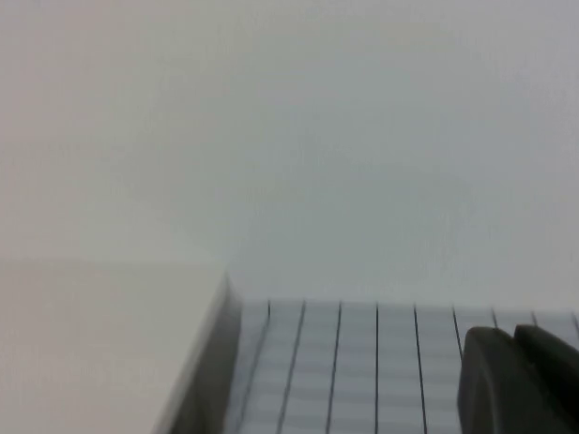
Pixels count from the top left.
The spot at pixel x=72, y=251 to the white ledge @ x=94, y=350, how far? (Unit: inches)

8.4

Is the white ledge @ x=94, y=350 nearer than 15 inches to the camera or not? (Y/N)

N

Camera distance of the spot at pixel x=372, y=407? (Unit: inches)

24.6

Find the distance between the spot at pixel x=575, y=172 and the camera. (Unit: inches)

26.7

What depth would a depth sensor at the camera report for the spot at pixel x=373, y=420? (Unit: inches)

23.9

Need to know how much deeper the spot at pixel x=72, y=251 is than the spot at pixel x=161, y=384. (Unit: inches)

8.6

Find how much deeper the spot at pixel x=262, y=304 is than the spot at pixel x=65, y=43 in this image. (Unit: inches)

5.4

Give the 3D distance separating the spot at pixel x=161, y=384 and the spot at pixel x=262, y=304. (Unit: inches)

9.5

